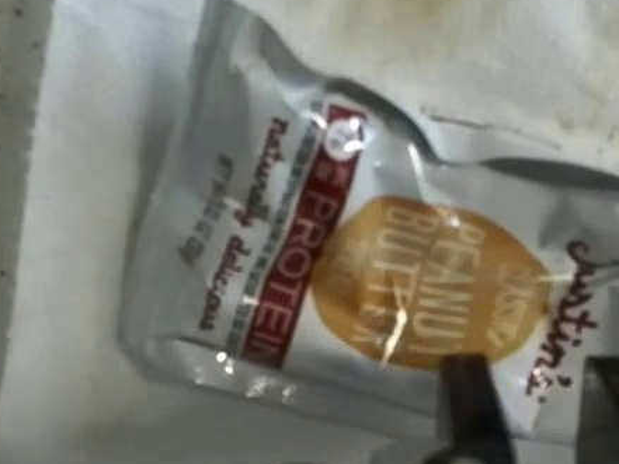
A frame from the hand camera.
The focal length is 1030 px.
**Question:** Checking: how far is the spot at pixel (385, 358) from my camera right now? A rough figure will do.
**Answer:** 19 cm

**Question:** So how far is the spot at pixel (162, 110) from the packet seen at (409, 269)? A rough figure will do.
**Answer:** 5 cm

**Question:** Kindly provide the distance between the spot at pixel (239, 306) and the spot at pixel (557, 31). A rough figure will do.
**Answer:** 7 cm

**Question:** Find the distance between the packet seen at (409, 269) and the camera. A rough figure will do.
**Answer:** 19 cm

